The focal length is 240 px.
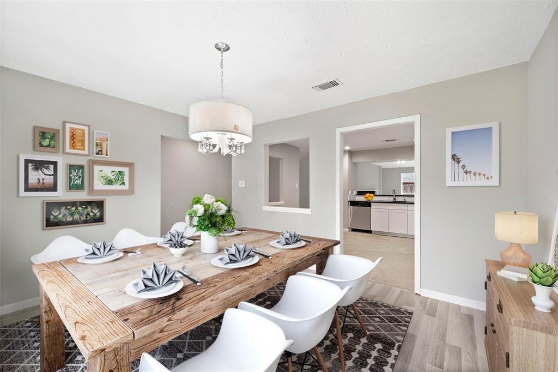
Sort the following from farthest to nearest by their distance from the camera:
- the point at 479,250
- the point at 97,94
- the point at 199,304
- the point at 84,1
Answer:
the point at 97,94, the point at 479,250, the point at 84,1, the point at 199,304

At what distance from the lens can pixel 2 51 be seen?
7.16ft

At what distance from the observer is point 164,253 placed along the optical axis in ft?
6.35

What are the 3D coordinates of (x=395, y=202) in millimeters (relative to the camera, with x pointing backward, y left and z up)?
(-6477, -3114, -443)

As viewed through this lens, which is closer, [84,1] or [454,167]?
[84,1]

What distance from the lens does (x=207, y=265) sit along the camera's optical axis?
5.36 ft

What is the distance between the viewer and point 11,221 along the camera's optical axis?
248 centimetres

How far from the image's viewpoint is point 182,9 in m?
1.69

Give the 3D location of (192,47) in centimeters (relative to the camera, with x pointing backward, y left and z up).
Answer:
(-213, 76, 121)

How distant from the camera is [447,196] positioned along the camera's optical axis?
277 centimetres

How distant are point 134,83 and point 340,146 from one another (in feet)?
9.20

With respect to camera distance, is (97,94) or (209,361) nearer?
(209,361)

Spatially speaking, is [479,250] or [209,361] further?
[479,250]

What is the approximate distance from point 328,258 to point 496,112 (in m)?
2.29

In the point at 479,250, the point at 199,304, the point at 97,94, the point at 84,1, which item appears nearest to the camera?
the point at 199,304

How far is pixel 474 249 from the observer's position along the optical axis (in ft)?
8.57

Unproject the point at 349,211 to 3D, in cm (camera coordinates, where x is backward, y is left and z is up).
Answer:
(-748, -215, -80)

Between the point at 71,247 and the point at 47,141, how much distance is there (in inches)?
53.3

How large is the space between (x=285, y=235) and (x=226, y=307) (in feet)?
3.36

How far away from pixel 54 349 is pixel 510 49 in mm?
4309

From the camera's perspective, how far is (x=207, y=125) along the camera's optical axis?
6.73ft

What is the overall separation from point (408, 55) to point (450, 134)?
1.06 meters

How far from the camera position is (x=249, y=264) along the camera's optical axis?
5.35 feet
